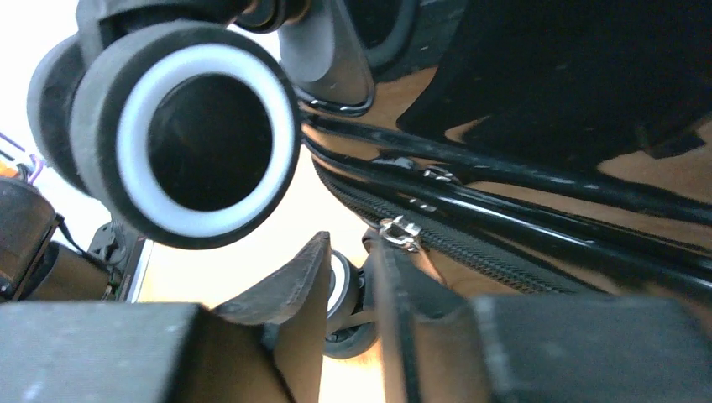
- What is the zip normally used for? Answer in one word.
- closing
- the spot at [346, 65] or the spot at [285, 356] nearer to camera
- the spot at [285, 356]
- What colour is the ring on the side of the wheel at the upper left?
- white or pale grey
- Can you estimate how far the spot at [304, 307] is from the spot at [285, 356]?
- approx. 0.6 in
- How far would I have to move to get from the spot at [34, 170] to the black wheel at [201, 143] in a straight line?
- approx. 23.8 in
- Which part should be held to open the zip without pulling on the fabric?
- the metal zip pull
